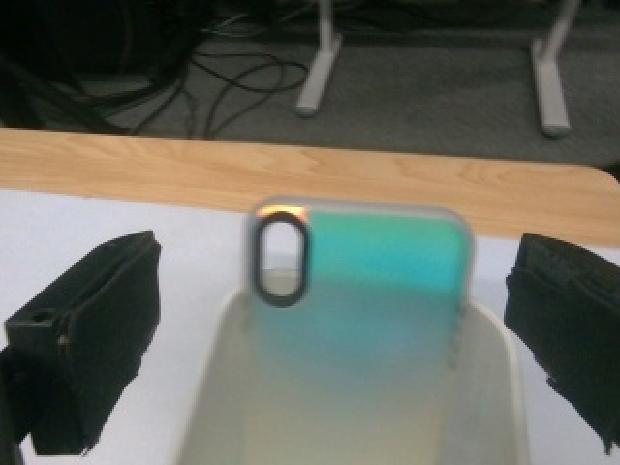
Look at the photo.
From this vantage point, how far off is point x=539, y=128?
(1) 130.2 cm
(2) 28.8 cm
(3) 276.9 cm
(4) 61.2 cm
1
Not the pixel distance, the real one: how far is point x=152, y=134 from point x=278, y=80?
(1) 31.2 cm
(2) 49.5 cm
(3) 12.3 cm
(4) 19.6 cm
2
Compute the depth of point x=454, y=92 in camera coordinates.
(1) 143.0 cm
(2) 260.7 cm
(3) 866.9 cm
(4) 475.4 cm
1
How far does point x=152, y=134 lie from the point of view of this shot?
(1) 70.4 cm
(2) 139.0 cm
2
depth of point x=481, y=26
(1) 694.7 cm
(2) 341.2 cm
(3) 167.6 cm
3
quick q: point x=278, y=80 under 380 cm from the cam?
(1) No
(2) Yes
2
